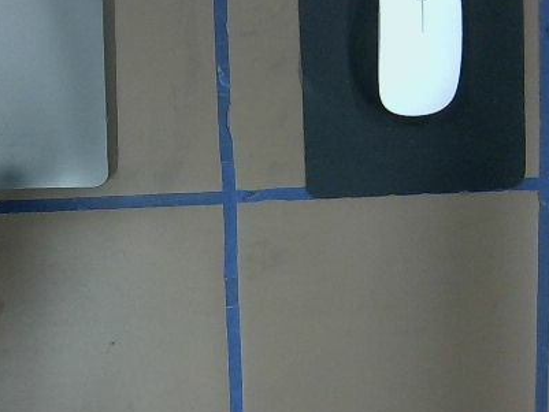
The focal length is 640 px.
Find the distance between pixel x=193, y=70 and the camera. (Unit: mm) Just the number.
468
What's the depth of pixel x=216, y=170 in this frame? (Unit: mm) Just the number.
477
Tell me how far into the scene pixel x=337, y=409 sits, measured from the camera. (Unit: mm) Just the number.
504
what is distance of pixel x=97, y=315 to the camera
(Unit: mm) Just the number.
479
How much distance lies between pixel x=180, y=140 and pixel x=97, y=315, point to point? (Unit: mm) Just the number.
149
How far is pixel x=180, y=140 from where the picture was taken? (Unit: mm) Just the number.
472
